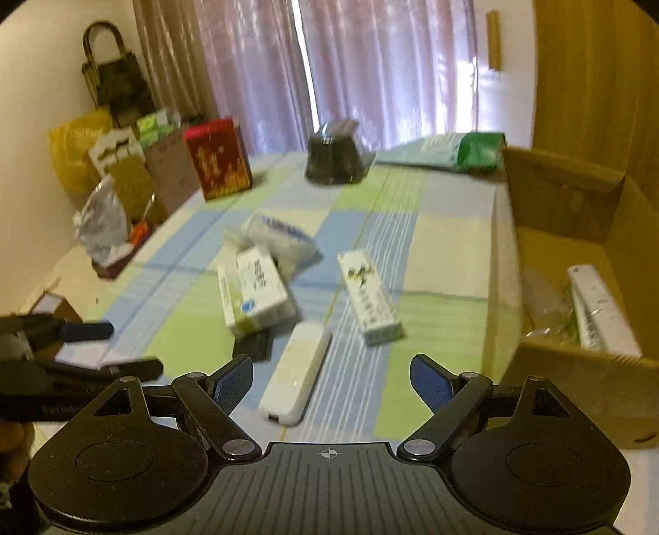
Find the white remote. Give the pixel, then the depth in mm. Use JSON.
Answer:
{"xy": [297, 372], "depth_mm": 276}

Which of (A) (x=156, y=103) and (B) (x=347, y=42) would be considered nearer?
(B) (x=347, y=42)

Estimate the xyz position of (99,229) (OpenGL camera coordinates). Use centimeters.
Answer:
(-92.1, 22.7, -97.6)

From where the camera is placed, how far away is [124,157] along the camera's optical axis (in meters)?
0.985

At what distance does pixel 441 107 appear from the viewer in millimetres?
1211

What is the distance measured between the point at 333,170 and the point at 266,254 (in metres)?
0.271

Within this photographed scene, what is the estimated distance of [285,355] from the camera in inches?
11.56

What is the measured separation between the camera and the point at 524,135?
58.9cm

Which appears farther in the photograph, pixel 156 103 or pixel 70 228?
pixel 156 103

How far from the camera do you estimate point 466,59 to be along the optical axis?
3.258ft

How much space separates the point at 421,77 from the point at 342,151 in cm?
101.3

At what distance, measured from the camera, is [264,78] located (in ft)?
4.312

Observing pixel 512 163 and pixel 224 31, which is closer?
pixel 512 163

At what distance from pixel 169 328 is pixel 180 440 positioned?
0.355 meters

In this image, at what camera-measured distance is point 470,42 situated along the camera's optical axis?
36.16 inches

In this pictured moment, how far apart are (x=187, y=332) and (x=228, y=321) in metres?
0.088

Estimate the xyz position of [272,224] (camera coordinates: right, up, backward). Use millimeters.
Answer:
(-71, 77, -384)

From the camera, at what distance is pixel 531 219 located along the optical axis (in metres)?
0.384

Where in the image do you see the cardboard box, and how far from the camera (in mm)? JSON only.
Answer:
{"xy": [577, 370], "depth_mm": 127}
